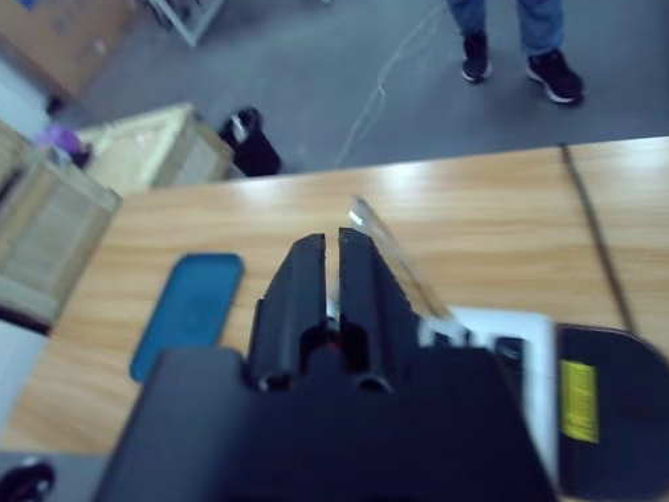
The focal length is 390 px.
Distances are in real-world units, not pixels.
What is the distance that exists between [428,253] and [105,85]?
4249 millimetres

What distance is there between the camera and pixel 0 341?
30.93 inches

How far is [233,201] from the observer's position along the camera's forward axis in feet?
2.49

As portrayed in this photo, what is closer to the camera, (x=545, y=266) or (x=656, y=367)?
(x=656, y=367)

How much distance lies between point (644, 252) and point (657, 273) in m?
0.03

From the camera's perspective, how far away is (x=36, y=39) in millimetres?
3496

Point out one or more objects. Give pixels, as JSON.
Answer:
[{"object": "machine", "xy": [513, 356]}]

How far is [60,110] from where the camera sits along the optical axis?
3.94m

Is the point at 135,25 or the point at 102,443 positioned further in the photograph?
the point at 135,25

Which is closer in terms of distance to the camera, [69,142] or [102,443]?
[102,443]

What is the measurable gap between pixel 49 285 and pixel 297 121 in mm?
1456

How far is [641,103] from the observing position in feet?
4.36

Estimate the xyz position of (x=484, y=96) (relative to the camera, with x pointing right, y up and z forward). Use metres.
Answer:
(0.616, 0.639, 1.643)

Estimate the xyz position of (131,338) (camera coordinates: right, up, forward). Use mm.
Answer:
(-361, -156, 691)

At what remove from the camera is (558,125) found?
1.43m

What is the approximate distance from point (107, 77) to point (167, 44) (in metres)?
0.79

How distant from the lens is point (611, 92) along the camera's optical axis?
139.9 centimetres

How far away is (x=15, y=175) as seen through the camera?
3.196ft
